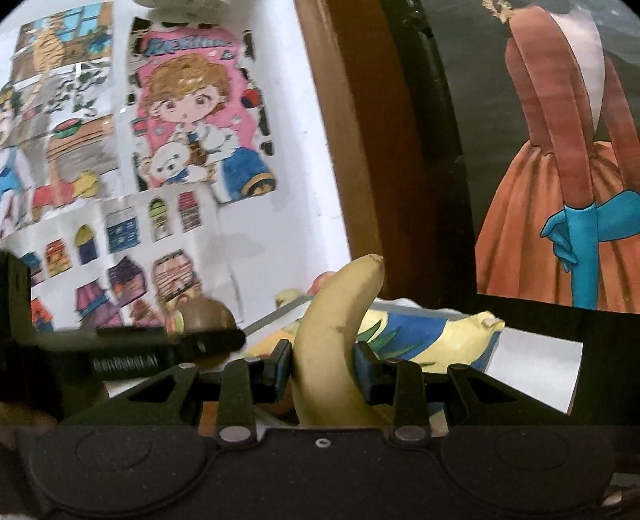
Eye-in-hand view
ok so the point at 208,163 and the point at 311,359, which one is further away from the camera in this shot The point at 208,163
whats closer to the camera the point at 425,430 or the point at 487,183 The point at 425,430
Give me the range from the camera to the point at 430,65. 19.9 inches
